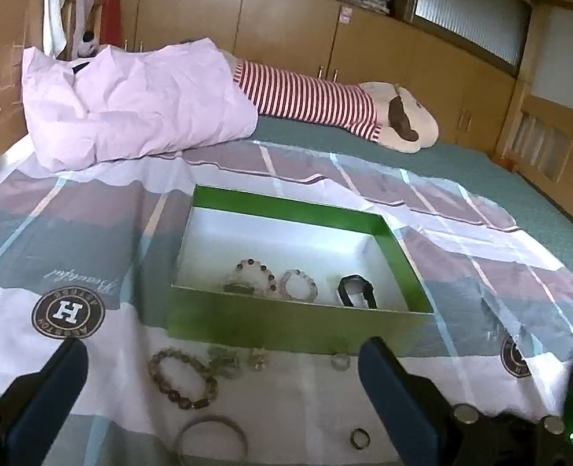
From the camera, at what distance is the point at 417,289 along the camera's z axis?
0.40 metres

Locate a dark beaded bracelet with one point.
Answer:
[183, 377]

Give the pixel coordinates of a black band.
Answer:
(356, 292)

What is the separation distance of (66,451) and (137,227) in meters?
0.33

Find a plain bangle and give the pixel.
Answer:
(212, 447)

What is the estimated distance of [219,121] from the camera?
76.0 centimetres

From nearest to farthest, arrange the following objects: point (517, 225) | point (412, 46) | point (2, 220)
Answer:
point (2, 220) → point (517, 225) → point (412, 46)

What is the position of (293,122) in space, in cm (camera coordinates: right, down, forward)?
(3.2, -36.8, 115.5)

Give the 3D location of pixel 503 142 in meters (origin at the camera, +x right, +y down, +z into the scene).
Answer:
(1.200, -0.479, 1.626)

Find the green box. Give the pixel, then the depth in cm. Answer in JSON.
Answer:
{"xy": [297, 323], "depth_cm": 33.5}

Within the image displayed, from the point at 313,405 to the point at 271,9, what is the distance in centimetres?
132.4

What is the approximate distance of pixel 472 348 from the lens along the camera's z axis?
0.43 meters

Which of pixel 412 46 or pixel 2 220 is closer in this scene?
pixel 2 220

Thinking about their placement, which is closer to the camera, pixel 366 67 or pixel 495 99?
pixel 366 67

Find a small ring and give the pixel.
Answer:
[361,436]

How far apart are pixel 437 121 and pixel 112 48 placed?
4.707 ft

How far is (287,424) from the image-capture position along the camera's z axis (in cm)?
28.6

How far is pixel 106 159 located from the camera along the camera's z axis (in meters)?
0.59

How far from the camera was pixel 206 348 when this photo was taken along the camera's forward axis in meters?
0.33

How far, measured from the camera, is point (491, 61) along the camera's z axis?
4.756 ft

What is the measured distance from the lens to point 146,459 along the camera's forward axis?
215mm

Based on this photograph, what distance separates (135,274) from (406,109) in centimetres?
111.7
